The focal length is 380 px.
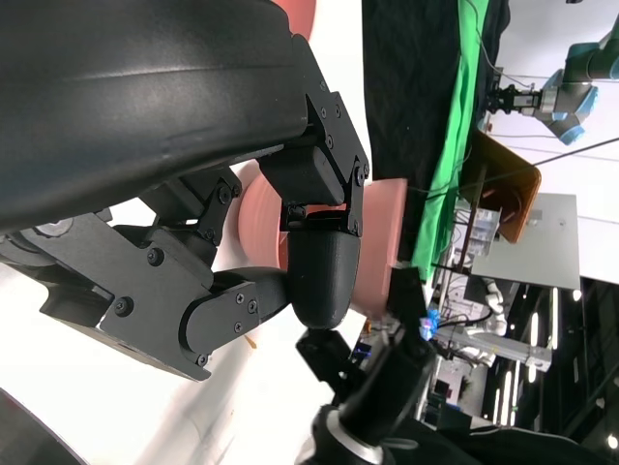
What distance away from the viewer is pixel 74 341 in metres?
0.215

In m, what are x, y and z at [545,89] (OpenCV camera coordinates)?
(0.767, -0.474, 1.259)

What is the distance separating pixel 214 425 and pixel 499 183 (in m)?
1.117

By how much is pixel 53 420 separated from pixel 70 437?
0.020 meters

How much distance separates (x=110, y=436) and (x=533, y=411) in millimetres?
5018

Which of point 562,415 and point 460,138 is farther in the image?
point 562,415

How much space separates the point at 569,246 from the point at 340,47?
56.47 inches

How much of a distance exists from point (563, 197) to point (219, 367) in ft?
5.971

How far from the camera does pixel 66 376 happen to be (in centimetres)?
21.5

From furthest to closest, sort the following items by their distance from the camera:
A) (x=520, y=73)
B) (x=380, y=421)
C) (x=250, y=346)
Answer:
(x=520, y=73), (x=250, y=346), (x=380, y=421)

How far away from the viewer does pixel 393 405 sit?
25.9cm

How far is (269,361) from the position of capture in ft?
1.533

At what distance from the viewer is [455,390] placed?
14.325ft

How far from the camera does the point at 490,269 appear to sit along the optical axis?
146.8cm

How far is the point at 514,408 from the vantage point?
4230mm

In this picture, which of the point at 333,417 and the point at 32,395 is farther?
the point at 333,417

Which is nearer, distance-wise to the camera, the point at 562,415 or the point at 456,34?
the point at 456,34

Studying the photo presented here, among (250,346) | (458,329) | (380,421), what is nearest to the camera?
(380,421)

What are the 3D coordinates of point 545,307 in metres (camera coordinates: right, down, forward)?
(2.746, 0.890, 4.515)

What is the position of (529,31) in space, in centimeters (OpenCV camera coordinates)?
(103.5, -96.9, 182.7)

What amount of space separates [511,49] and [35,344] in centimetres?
226.9

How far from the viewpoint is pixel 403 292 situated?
0.890 feet

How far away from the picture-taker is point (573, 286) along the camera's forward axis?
1.374 m
